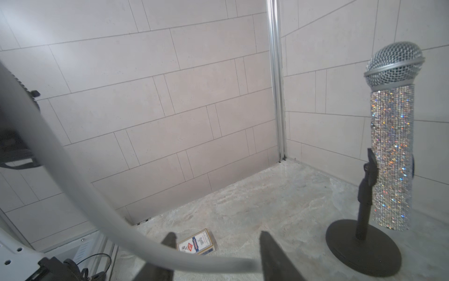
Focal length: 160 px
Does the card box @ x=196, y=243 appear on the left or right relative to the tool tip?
Left

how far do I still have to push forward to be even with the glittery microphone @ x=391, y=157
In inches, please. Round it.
5 inches

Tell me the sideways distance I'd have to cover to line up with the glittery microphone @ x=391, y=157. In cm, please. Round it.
Right by 23 centimetres

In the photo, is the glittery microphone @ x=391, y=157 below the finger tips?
No

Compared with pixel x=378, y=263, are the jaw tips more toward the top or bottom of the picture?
Top

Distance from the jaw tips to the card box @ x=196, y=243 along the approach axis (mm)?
204 millimetres

